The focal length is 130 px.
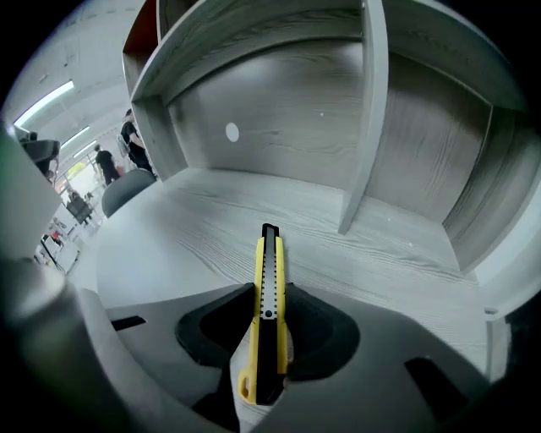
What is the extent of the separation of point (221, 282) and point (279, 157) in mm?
276

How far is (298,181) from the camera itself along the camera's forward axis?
0.950 feet

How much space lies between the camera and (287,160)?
278 mm

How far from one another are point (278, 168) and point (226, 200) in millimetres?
147

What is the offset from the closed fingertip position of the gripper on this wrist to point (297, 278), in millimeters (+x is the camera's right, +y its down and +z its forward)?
(37, 14, 28)

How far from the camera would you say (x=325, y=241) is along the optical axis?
0.166 metres

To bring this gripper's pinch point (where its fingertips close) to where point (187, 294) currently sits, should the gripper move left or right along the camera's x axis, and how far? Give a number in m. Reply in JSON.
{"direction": "left", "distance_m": 0.097}

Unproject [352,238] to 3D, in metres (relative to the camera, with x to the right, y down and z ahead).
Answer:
(0.117, 0.027, 0.164)

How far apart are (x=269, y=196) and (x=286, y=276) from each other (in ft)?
0.534

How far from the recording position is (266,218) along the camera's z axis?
0.208 m

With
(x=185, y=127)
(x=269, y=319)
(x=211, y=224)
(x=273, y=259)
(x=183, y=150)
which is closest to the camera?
(x=269, y=319)

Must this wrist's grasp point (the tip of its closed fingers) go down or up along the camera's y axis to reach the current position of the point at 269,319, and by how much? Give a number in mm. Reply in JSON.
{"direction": "down", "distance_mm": 34}

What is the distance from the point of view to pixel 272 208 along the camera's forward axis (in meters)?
0.226

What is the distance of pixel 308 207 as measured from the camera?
0.219 metres

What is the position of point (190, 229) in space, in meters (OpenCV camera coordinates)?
(-0.145, 0.018, 0.207)

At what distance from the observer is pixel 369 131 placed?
81mm

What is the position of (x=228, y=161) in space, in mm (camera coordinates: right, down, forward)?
(-135, -181, 370)

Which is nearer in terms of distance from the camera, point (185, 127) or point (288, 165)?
point (288, 165)

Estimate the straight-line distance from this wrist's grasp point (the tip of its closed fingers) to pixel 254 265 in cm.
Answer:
4.6

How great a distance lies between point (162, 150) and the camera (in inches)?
14.35

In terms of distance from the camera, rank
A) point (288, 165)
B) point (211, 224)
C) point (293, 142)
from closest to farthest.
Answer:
1. point (211, 224)
2. point (293, 142)
3. point (288, 165)

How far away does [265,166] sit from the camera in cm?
31.9

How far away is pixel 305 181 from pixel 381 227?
0.185 m

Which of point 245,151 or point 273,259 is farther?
point 245,151

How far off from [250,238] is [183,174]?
1.493 ft

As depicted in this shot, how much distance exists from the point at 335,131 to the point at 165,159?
0.573m

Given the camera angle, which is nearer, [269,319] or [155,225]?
[269,319]
